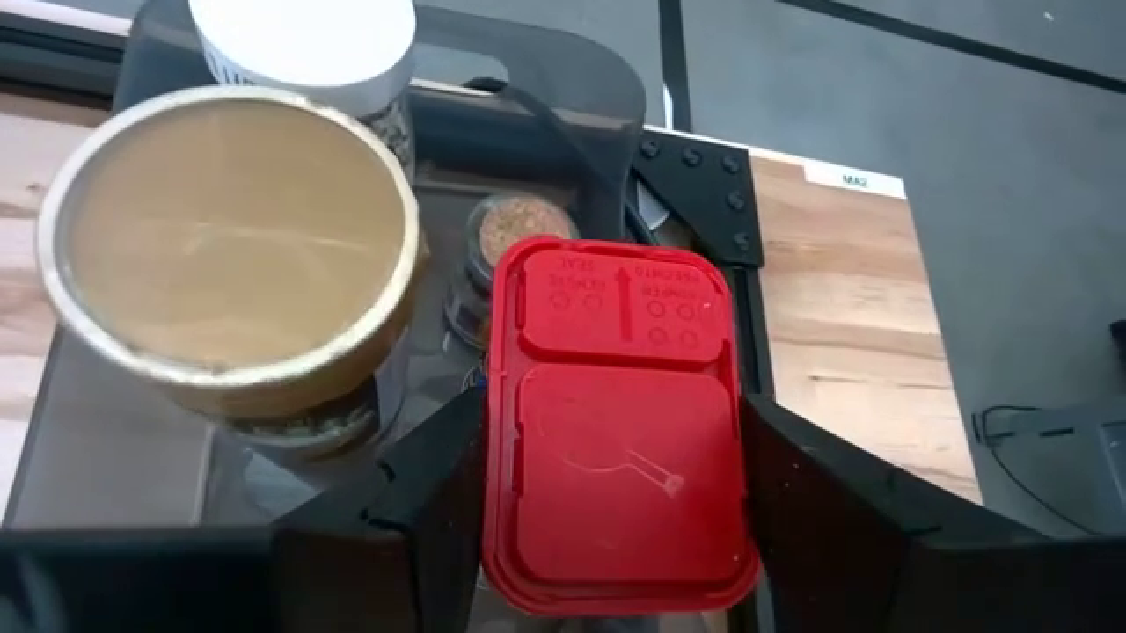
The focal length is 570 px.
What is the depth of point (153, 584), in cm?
3.4
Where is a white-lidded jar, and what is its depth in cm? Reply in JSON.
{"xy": [326, 50], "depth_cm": 12.1}
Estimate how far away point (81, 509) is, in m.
0.17
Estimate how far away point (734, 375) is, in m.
0.11
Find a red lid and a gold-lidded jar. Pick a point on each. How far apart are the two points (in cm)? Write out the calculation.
Red lid: pixel (616, 537), depth ≈ 9.0 cm
Gold-lidded jar: pixel (229, 238), depth ≈ 10.0 cm
Offset across the image ≈ 8.3 cm
Depth offset = 10.0 - 9.0 = 1.0 cm
Straight-line distance = √(offset across the image² + depth offset²) = √(8.3² + 1.0²) = 8.4 cm
